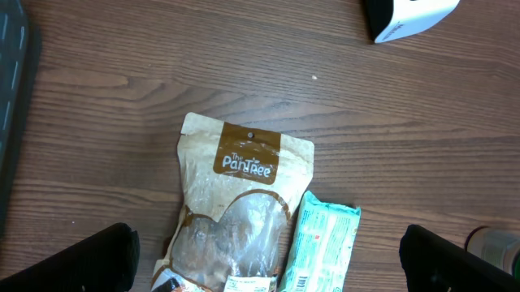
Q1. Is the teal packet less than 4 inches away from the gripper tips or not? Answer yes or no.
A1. no

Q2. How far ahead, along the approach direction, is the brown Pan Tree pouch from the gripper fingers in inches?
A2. 6.1 inches

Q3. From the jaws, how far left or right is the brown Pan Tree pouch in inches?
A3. left by 0.8 inches

